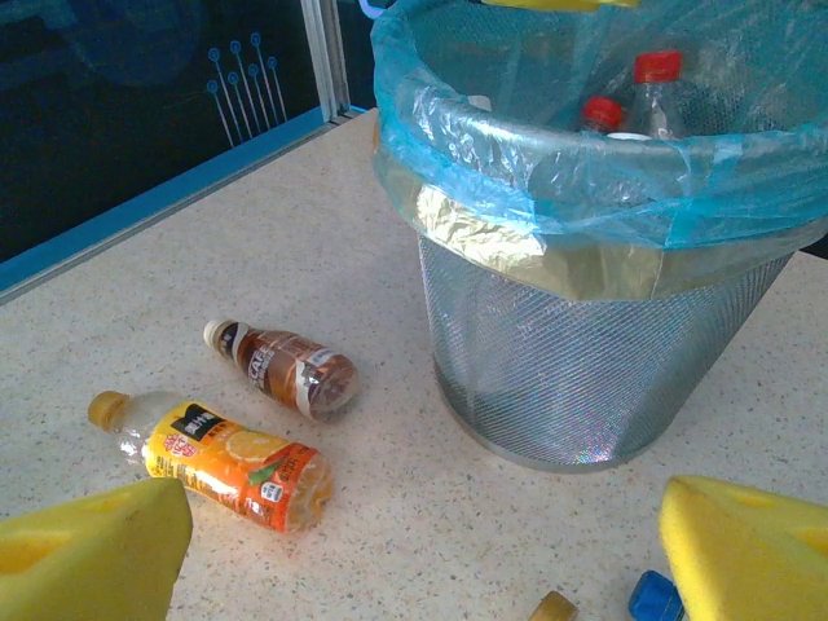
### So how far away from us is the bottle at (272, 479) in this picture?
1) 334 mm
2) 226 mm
1

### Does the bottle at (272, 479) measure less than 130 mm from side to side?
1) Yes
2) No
1

